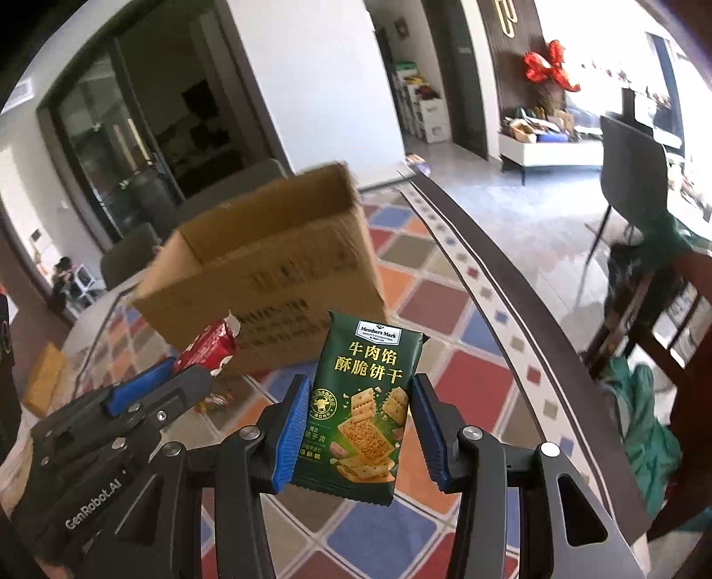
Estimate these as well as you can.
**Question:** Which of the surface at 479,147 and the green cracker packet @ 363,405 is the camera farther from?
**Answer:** the surface at 479,147

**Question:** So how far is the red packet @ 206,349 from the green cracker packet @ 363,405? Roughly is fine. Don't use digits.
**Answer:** eighty-nine millimetres

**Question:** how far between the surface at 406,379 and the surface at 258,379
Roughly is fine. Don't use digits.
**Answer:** two hundred thirty-one millimetres

